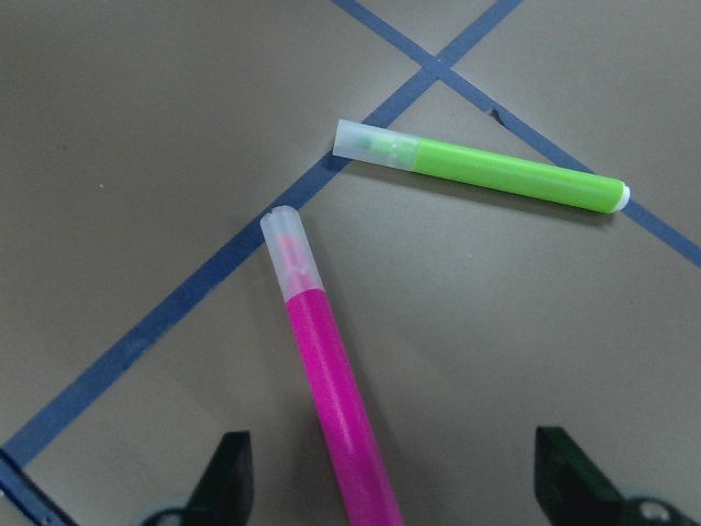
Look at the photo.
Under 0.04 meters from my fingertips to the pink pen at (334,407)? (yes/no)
yes
